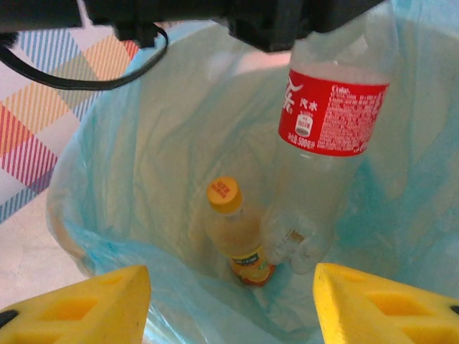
the teal bag located at 107,165 offset from the gripper tips along pointing direction - 0.09 meters
distance from camera to the orange-capped bottle located at 234,230 - 0.27 meters
L/R offset from the fingertips to the teal bag located at 107,165 - 0.08 meters left
